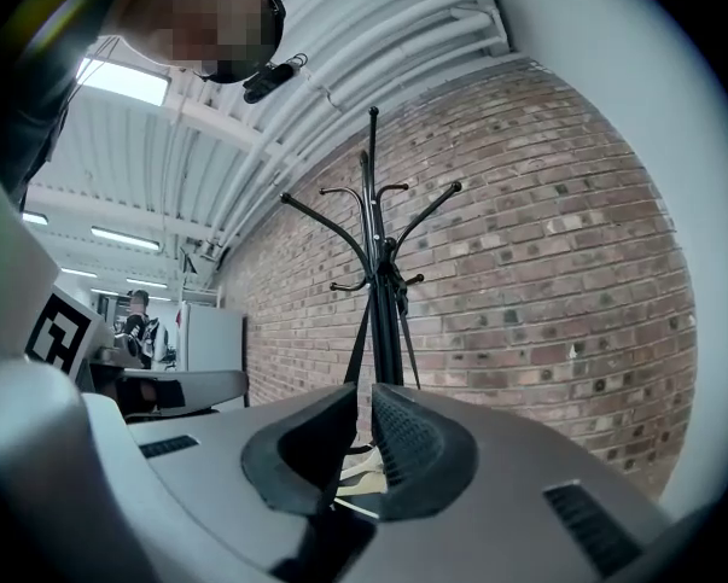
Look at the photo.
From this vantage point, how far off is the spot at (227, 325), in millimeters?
About 1419 millimeters.
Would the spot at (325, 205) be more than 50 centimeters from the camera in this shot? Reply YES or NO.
YES
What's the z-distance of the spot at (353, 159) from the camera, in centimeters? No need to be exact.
It's about 98 centimeters away.
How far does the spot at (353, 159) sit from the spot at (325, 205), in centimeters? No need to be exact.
Straight line: 34 centimeters.
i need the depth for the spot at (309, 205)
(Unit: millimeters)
Approximately 1184 millimeters.
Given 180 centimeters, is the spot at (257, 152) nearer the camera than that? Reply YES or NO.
YES
